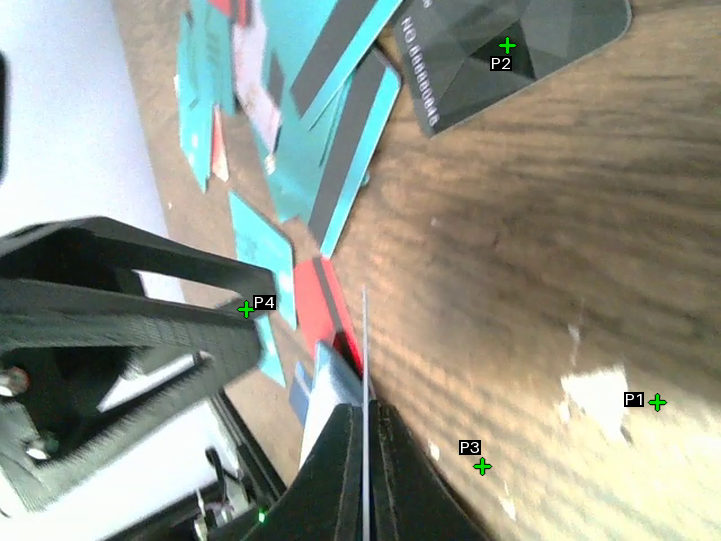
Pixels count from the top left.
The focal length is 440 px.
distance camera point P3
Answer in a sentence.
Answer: The range from the camera to point P3 is 0.139 m.
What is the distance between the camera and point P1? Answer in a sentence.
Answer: The camera sees point P1 at a depth of 0.086 m.
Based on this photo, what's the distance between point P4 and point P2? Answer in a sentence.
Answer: The distance separating point P4 and point P2 is roughly 0.125 m.
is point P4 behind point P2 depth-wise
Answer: Yes
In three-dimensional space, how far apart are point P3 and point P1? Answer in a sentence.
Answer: From point P3 to point P1 it is 0.067 m.
